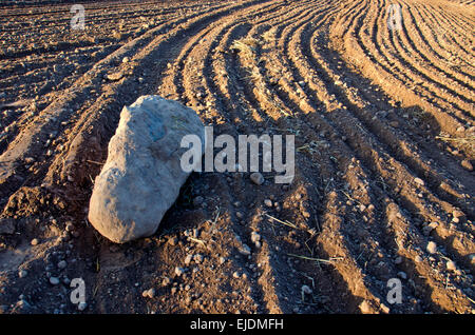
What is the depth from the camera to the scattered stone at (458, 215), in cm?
313.5
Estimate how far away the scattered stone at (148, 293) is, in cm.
256.1
